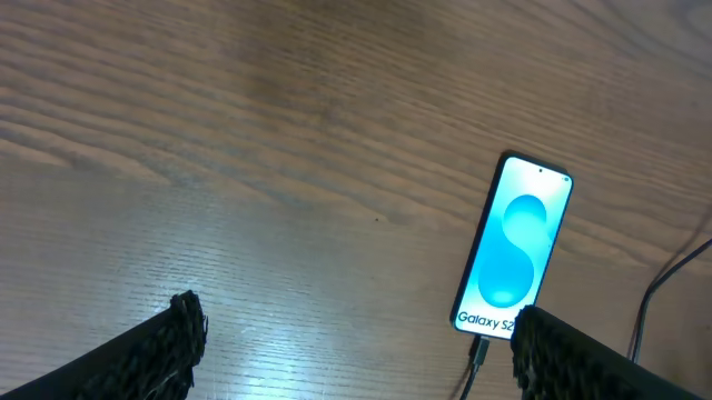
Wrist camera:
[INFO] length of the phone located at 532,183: 159 mm.
